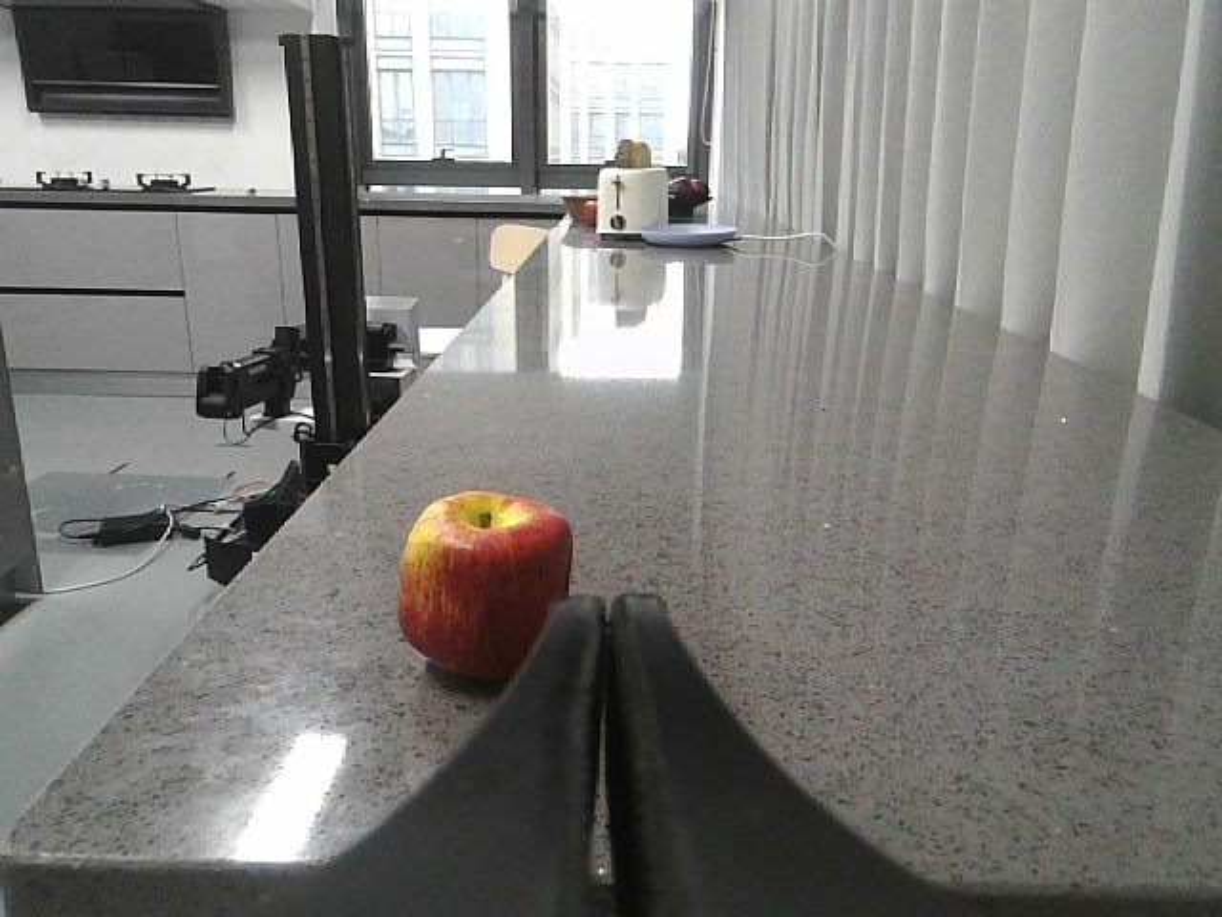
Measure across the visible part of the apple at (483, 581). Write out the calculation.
Actual size ≈ 7.5 cm
Edge pixels: (467, 679), (498, 494)
Size in the image = √((498 - 467)² + (679 - 494)²) = 188 px
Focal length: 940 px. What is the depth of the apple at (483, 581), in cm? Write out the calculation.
Distance from the camera = focal length · actual size / size in the image = 940 · 7.5 / 188 = 37.5 cm
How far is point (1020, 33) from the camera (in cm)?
117.1
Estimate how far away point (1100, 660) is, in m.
0.404
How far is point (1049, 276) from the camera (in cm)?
110.7
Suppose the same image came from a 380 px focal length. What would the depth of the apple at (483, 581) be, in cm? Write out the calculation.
Distance from the camera = focal length · actual size / size in the image = 380 · 7.5 / 188 = 15.2 cm
